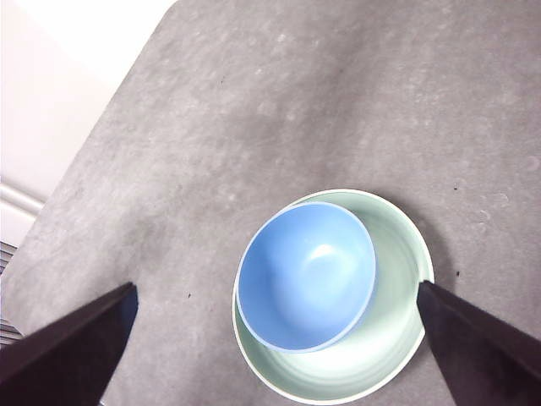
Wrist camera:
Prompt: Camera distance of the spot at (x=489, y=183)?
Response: Its depth is about 34.4 centimeters.

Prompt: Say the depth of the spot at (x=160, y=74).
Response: 78.7 centimeters or so.

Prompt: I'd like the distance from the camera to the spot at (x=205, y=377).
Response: I'd say 40.0 centimeters.

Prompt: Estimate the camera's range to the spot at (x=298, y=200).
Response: Depth: 42.3 centimeters.

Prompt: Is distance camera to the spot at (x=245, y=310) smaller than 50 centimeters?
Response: yes

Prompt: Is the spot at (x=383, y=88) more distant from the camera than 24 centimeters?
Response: yes

